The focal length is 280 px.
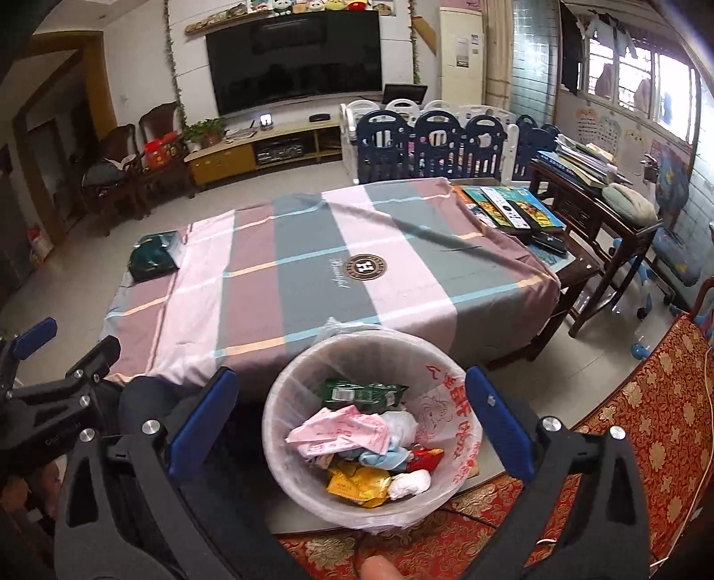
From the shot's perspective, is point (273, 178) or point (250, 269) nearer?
point (250, 269)

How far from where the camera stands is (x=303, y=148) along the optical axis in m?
2.251

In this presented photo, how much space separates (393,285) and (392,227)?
19.2 cm

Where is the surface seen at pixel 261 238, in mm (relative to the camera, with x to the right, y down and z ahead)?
(-227, -126, 644)

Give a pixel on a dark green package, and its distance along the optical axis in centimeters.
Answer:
[152,259], 54.7 centimeters

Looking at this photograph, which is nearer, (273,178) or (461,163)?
(461,163)

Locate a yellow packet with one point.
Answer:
(357, 484)

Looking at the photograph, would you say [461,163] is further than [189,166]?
No

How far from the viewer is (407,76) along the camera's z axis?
221.3 centimetres

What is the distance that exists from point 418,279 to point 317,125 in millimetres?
2204

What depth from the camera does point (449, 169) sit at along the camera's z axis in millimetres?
1722

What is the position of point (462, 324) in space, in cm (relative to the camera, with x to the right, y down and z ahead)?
(19.1, 6.1, 45.2)

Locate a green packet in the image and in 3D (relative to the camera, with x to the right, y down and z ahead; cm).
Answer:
(362, 393), at (1.2, 15.1, 38.0)

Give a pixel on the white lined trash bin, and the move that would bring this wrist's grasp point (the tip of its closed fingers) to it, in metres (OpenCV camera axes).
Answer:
(451,397), offset (0.138, 0.117, 0.222)

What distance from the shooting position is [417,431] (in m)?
0.411

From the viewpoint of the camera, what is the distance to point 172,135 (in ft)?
6.214

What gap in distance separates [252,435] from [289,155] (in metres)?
2.380

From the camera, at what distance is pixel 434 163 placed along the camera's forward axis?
1681mm

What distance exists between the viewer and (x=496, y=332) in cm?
49.2

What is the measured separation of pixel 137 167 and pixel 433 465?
9.993ft

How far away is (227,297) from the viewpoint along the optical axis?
501 mm
